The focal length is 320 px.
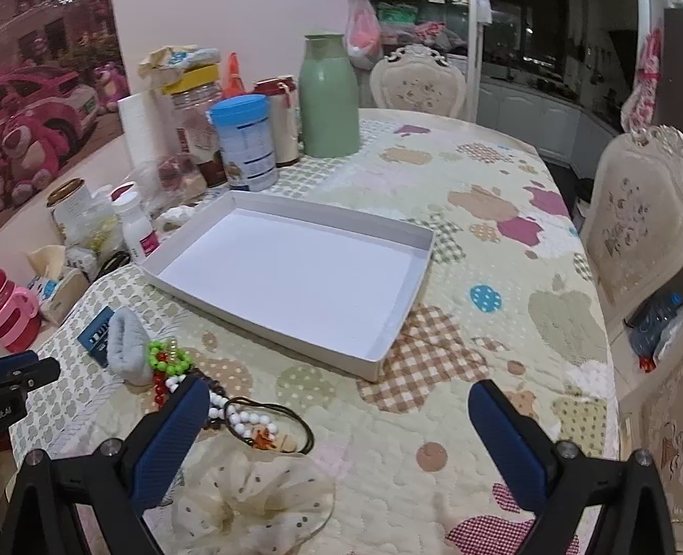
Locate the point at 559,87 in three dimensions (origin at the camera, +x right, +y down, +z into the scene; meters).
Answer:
(2.353, -2.071, 2.322)

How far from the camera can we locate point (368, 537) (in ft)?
0.561

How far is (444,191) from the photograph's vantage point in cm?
52.3

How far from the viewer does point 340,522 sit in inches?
7.12

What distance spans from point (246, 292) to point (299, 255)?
0.280 feet

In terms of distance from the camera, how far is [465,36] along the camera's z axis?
4.126 ft

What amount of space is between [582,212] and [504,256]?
1.938m

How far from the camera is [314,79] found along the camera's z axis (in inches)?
21.43

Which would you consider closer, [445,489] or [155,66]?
[445,489]

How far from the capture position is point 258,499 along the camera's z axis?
0.171m

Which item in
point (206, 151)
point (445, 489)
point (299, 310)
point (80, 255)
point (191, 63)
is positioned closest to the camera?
point (445, 489)

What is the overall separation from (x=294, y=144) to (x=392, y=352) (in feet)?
1.609

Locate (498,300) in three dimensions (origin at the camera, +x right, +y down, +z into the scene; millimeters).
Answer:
(184, 25, 334)

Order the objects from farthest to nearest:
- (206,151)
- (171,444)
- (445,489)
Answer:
1. (206,151)
2. (445,489)
3. (171,444)

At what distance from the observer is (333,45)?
505 millimetres

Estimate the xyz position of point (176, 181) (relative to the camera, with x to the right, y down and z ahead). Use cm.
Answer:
(-30.4, -18.1, 50.9)

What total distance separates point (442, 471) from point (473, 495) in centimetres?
3.5

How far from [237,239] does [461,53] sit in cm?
168.6

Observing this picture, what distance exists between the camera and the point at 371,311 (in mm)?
330

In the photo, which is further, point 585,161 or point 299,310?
point 585,161

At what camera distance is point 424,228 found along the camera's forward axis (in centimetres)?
38.4

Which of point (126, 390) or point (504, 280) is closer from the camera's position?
point (126, 390)

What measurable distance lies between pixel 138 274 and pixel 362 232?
32.9 centimetres
